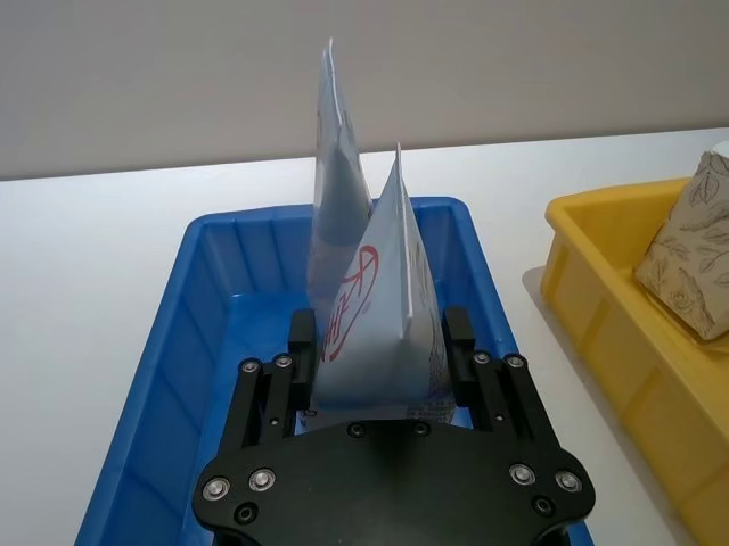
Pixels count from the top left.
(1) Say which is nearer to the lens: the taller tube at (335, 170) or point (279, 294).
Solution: the taller tube at (335, 170)
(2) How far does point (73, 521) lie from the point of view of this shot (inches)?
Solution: 9.3 in
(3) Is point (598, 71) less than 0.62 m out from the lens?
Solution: yes
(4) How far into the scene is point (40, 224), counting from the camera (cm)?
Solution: 39.3 cm
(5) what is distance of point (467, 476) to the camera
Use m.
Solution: 0.105 m
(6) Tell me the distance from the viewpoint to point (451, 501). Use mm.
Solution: 100 mm
